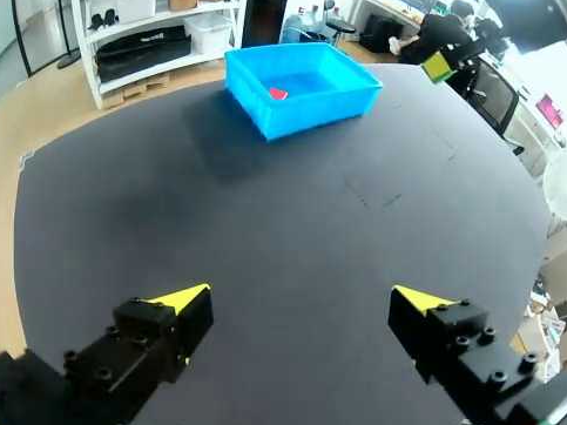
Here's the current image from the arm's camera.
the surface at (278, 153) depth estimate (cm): 33
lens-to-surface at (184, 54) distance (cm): 142
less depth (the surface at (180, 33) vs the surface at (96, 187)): surface at (96, 187)
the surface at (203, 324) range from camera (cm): 10
